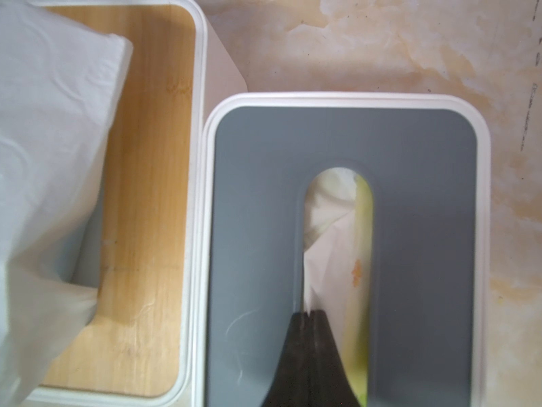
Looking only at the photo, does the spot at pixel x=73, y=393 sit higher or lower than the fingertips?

lower

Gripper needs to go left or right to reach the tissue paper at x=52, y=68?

left

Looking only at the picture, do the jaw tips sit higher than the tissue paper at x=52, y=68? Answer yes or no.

no

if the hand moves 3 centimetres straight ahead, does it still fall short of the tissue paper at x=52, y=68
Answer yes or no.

no

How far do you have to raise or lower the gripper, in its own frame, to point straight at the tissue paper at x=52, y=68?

up: 9.0 centimetres

